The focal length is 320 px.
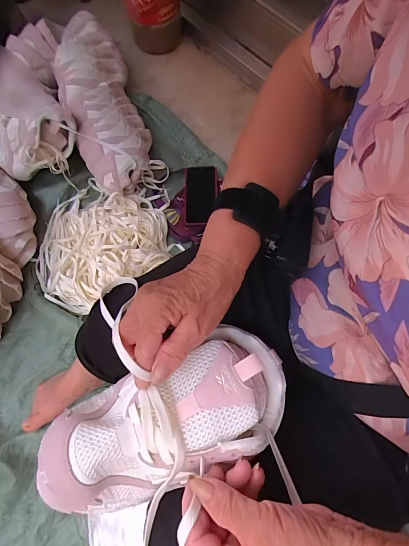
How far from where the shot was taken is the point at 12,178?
2.527 feet

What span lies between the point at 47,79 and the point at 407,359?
100.7 centimetres

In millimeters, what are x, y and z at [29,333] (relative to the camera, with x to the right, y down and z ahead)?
(-386, 133, 709)

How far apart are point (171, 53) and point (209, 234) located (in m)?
1.03

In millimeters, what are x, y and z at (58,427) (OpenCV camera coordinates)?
(-122, 129, 268)

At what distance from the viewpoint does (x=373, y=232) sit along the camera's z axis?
21.4 cm

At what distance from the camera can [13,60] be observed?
2.576ft

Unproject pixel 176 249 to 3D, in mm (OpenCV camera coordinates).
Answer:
(-69, -57, 795)

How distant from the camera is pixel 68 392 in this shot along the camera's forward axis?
0.64 m

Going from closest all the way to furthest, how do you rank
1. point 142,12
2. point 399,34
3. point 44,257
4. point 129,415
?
point 399,34 → point 129,415 → point 44,257 → point 142,12

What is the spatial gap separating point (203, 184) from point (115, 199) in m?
0.23

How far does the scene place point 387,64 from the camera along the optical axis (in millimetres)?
190

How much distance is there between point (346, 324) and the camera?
10.97 inches

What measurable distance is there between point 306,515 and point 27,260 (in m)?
0.75

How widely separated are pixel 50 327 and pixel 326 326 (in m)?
0.61

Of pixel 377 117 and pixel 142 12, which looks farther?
pixel 142 12

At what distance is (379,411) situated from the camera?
270 mm

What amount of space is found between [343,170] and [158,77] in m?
0.99

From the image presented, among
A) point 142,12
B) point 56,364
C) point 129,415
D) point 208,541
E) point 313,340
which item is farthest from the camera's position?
point 142,12

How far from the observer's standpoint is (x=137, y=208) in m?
0.80

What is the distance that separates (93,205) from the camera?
2.743 feet

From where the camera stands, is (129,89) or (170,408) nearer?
(170,408)

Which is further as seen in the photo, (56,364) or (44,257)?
(44,257)
